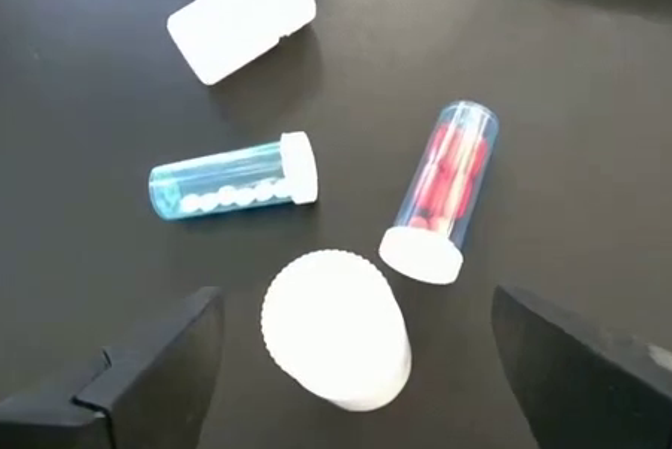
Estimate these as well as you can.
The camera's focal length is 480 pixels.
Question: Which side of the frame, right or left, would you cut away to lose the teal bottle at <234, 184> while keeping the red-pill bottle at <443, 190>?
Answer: left

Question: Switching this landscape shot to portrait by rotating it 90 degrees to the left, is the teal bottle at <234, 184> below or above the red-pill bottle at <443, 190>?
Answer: below

